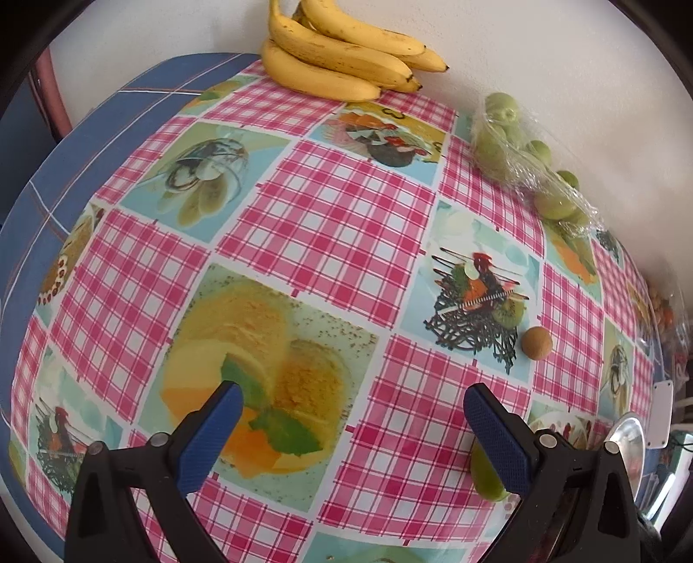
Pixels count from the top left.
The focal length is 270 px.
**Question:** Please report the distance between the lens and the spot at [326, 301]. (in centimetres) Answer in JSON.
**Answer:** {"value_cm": 15.7}

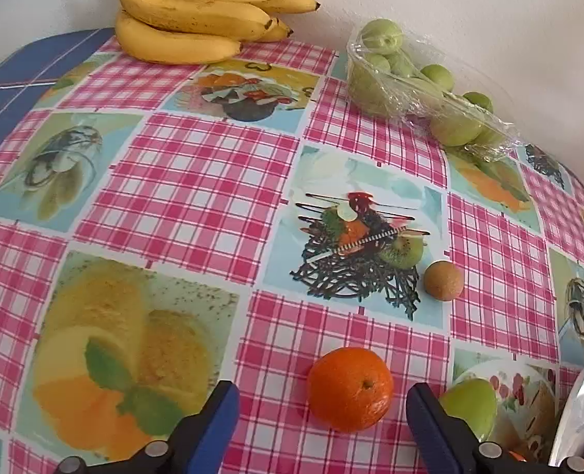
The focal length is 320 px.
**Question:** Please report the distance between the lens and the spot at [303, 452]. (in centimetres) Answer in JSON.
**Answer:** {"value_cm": 12.9}

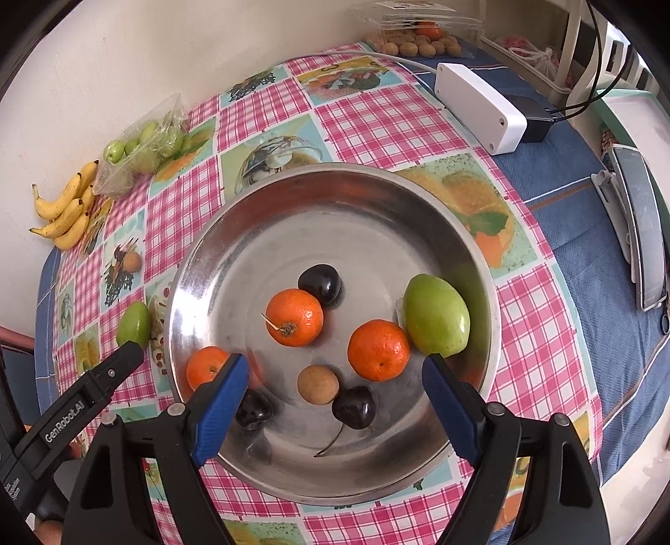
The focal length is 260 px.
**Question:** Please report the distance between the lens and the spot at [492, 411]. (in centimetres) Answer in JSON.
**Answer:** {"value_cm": 6.3}

